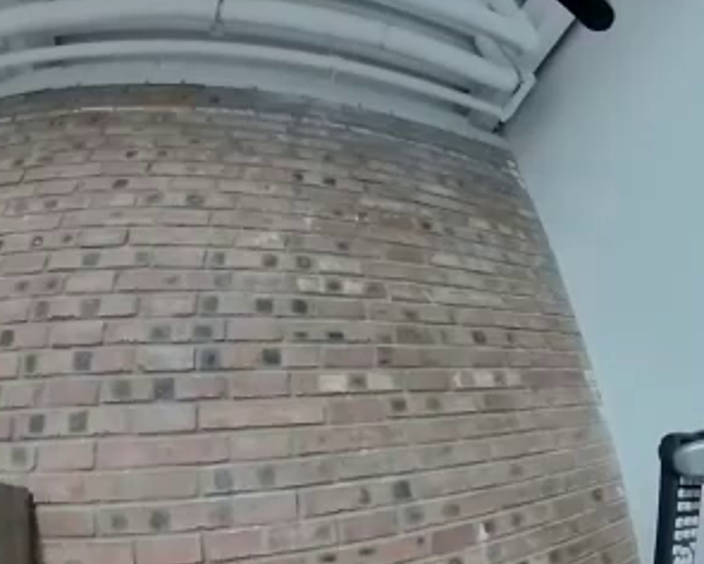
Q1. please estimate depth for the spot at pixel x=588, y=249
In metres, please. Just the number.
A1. 1.072

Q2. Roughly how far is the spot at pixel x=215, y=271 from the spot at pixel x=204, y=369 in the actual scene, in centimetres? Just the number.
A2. 23.3

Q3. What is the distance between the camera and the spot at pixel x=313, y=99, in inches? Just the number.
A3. 52.1

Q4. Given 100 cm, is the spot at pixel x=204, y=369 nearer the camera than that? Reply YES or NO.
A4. YES

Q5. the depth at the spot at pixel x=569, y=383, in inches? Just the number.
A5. 35.0

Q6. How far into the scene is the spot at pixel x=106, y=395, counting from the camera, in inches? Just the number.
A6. 24.5

